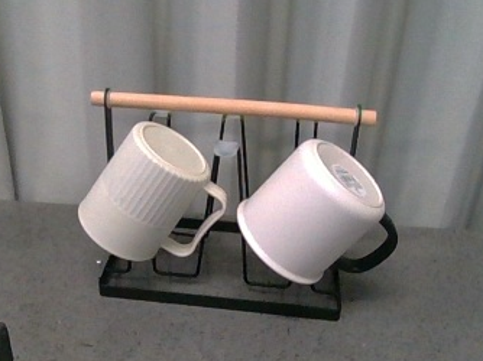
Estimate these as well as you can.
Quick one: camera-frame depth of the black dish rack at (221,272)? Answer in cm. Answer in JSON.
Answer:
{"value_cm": 58.0}
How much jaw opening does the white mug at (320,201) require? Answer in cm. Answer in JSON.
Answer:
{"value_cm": 11.1}
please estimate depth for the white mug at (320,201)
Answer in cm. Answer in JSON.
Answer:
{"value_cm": 43.7}
